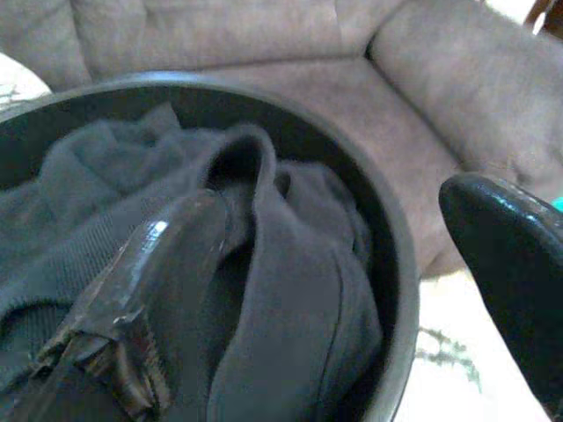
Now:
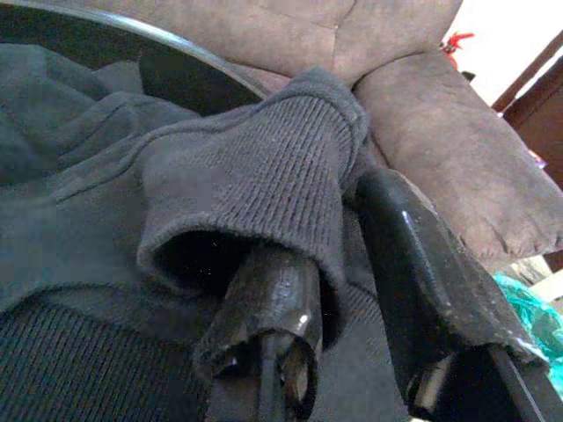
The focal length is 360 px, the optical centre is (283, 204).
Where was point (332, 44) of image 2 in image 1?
[334, 16]
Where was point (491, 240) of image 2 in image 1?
[546, 157]
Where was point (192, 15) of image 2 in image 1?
[198, 36]
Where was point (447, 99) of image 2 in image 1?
[465, 30]
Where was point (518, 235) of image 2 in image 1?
out of view
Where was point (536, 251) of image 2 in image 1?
out of view
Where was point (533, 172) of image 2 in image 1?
out of view
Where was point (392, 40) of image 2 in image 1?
out of view
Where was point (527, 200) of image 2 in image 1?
out of view
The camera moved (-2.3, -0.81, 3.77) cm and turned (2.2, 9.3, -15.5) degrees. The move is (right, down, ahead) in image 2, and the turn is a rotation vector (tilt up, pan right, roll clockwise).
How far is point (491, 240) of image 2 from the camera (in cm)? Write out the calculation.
Same point in image 1: (546, 157)
Lens distortion: small
Without the rotation = (546, 157) rotated by (-2.2, -9.3, 15.5) degrees = (466, 232)
Parallax in x = 466 − 491 = -25 px
Pixels from centre = 466 − 283 = 183 px
Depth = (focal length × move right − pixels from centre × move ahead) / parallax = (360 × (-2.3) − 183 × 3.77) / (-25) = (-828 − 689.91) / (-25) = -1517.91 / (-25) = 60.7 cm
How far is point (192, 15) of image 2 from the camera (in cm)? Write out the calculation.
Same point in image 1: (198, 36)
Lens distortion: small
Without the rotation = (198, 36) rotated by (-2.2, -9.3, 15.5) degrees = (185, 21)
Parallax in x = 185 − 192 = -7 px, too small to triangulate
Estimated depth ≈ 73.2 cm
